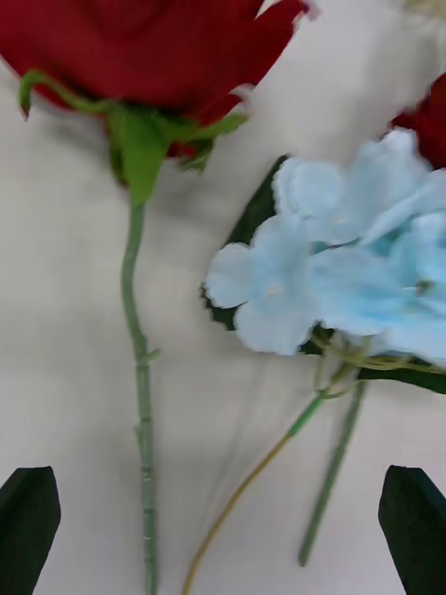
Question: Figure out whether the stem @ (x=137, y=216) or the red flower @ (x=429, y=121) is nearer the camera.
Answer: The stem

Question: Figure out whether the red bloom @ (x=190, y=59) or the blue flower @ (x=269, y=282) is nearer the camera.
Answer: The red bloom

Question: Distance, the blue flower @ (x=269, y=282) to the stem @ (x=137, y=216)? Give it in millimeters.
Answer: ~52 mm

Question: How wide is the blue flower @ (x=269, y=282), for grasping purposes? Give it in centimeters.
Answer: ~3.7 cm

